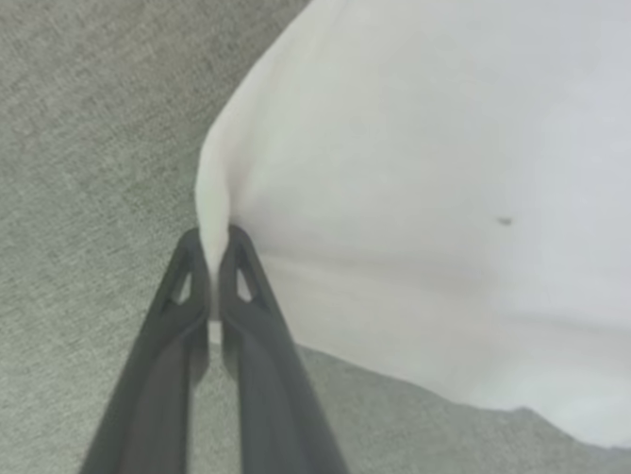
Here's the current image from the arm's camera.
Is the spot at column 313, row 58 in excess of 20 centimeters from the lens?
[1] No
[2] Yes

[1] No

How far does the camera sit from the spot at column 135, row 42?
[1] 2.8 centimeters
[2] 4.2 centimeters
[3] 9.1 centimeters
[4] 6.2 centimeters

[3] 9.1 centimeters

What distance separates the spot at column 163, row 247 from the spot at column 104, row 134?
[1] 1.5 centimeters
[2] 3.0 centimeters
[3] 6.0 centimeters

[2] 3.0 centimeters

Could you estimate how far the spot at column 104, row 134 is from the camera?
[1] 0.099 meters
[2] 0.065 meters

[1] 0.099 meters

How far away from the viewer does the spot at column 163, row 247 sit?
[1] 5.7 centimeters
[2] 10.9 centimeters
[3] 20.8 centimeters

[2] 10.9 centimeters

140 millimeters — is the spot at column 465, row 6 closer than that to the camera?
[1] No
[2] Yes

[2] Yes

